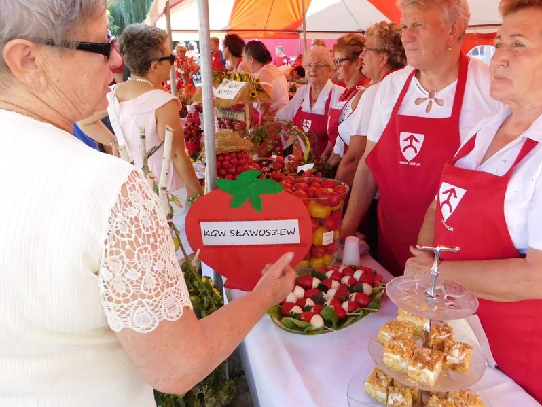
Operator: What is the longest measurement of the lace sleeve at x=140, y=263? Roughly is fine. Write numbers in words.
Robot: ten inches
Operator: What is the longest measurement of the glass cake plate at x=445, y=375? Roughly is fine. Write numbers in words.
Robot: eight inches
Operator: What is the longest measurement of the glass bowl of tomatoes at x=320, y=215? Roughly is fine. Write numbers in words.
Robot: ten inches
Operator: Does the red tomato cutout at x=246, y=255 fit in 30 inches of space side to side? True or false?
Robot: true
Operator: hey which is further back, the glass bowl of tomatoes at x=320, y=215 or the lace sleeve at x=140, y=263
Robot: the glass bowl of tomatoes
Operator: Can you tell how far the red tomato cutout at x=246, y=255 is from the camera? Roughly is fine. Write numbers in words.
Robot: fifty-three inches
